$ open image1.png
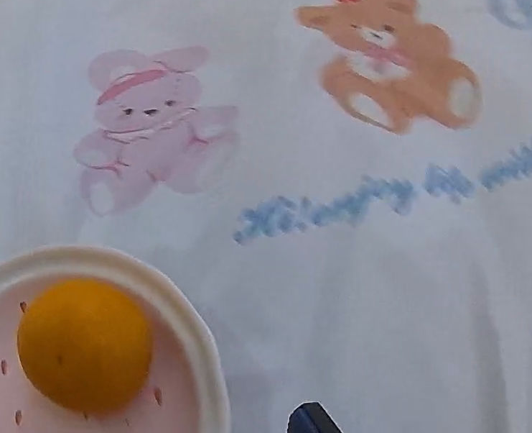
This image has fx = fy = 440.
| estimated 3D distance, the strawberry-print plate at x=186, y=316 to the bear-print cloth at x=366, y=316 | 82 millimeters |
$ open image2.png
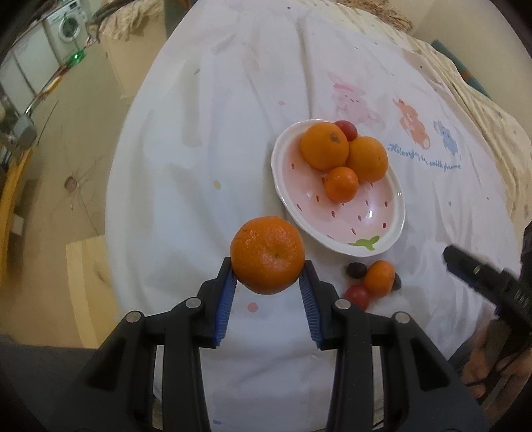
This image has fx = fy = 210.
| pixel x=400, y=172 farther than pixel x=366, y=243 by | 65 millimeters |
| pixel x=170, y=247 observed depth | 171 millimeters |
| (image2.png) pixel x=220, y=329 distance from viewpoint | 71 millimeters |
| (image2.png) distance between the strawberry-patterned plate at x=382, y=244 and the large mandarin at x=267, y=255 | 178 millimeters |
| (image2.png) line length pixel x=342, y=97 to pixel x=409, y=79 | 394 millimeters |
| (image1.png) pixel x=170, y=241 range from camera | 233 millimeters |
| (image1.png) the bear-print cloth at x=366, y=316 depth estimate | 193 millimeters |
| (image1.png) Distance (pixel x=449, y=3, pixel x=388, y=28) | 64 millimeters |
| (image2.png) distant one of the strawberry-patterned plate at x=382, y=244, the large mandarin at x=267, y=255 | the strawberry-patterned plate |
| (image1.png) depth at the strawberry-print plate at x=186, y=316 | 196 millimeters |
